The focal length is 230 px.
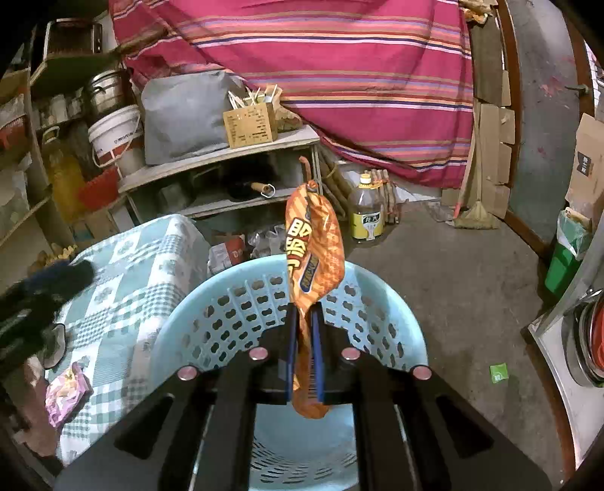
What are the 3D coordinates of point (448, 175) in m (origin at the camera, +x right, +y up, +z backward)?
(0.870, 0.430, -1.142)

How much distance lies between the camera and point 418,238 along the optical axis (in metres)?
1.08

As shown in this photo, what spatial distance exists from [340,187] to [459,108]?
0.86 meters

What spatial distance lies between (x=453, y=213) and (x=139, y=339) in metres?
1.48

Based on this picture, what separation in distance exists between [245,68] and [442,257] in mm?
1228

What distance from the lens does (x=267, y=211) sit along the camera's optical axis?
103.3cm

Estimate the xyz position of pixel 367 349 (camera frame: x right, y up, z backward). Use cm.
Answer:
(8.0, -12.6, -26.1)

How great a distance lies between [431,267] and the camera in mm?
908

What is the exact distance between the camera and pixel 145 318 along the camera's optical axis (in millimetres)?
237

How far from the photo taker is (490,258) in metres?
0.87

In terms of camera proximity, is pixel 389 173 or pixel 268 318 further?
pixel 389 173

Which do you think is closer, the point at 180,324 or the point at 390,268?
the point at 180,324

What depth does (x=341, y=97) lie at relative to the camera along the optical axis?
862mm

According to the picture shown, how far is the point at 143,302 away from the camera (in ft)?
0.86

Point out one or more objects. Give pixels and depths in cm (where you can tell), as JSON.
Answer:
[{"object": "green bin", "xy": [566, 261]}, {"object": "oil bottle", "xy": [366, 212], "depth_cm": 99.0}, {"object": "pink wrapper", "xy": [66, 389]}, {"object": "basket", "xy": [396, 302], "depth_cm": 19.9}, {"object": "orange snack bag", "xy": [315, 261], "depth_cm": 13.0}, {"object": "green checked tablecloth", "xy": [125, 280], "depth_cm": 31.4}]

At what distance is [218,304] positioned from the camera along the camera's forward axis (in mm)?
257

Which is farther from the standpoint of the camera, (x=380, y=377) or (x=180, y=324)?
(x=180, y=324)

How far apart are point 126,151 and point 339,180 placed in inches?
40.34
